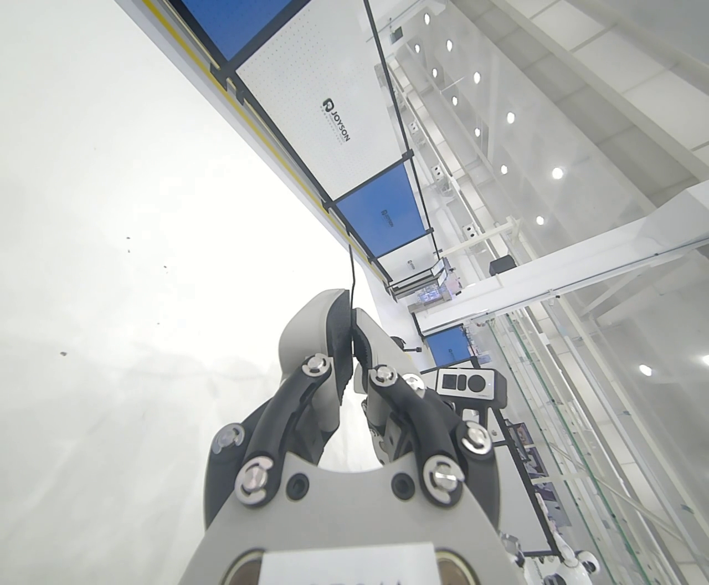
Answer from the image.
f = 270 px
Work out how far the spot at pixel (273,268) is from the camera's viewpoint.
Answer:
34.1 cm.
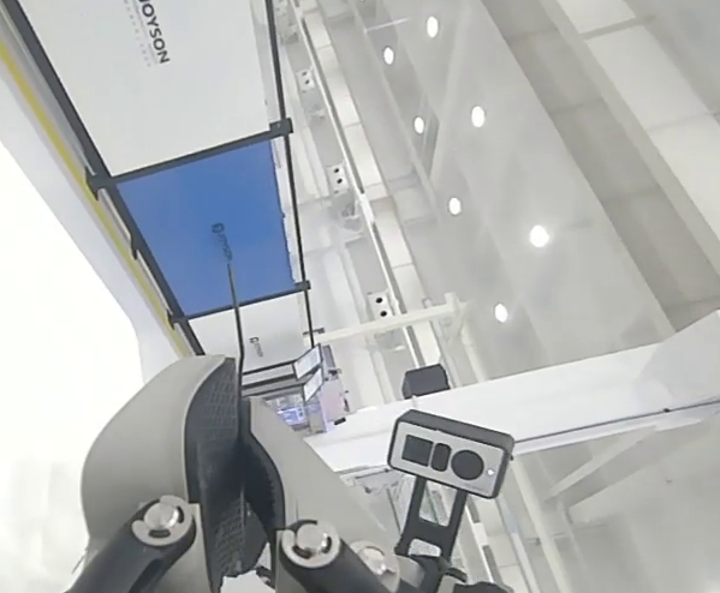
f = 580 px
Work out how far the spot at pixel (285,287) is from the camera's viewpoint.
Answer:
378.1 cm.
